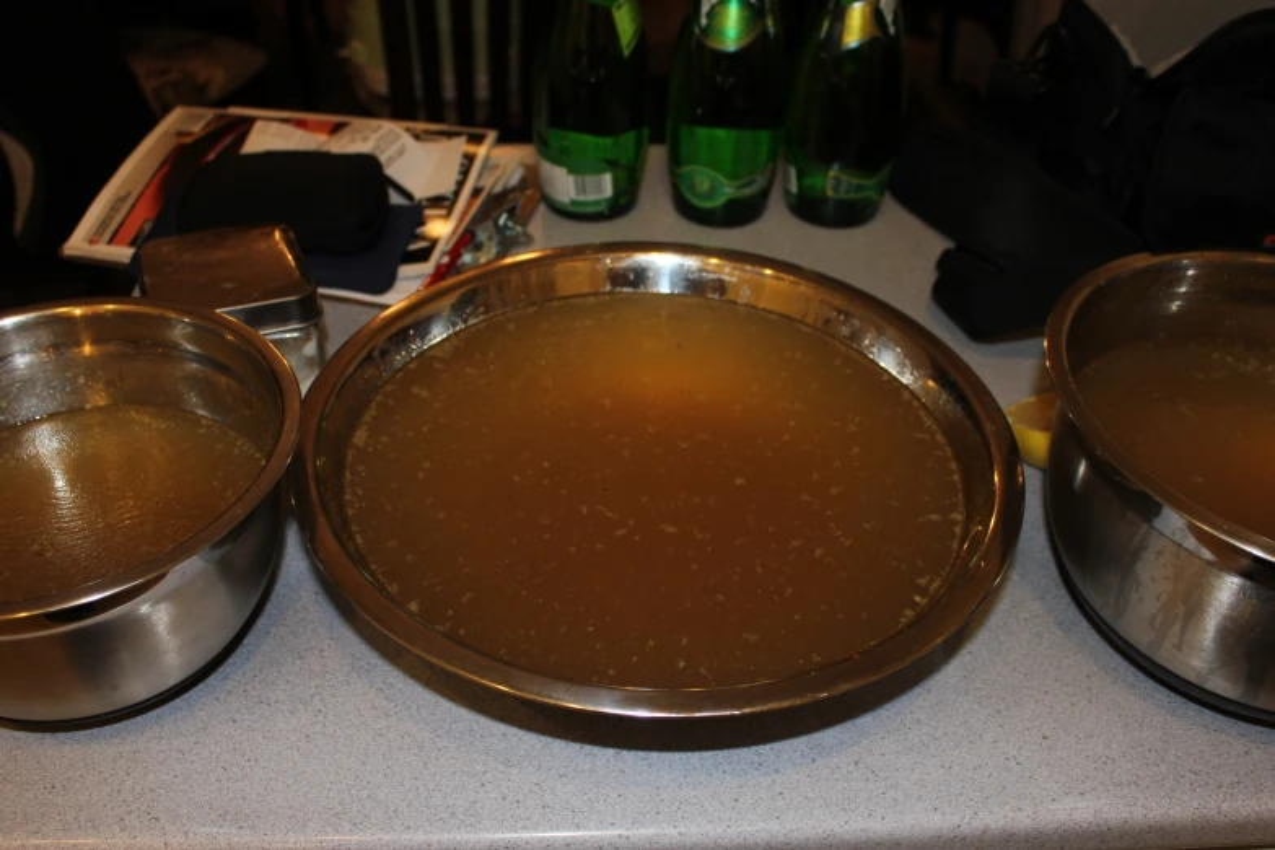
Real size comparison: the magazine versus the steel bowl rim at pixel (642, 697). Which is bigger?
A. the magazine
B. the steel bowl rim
B

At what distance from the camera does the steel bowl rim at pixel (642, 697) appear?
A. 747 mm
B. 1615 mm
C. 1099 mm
A

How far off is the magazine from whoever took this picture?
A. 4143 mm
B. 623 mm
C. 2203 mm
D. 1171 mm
D

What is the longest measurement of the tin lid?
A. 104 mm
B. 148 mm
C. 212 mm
A

